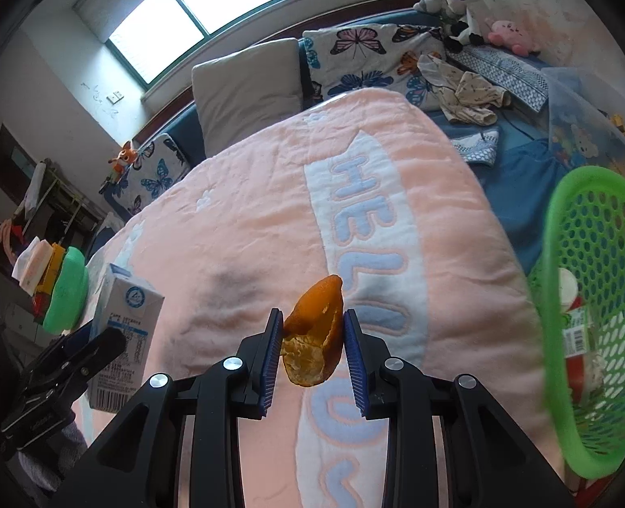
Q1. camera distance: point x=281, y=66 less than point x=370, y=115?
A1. no

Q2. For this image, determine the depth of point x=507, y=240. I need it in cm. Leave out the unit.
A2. 14.8

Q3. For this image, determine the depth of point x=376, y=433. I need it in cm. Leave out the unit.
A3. 12.1

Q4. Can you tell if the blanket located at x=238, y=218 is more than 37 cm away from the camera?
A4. no

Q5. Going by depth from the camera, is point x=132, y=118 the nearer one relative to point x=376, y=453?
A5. no

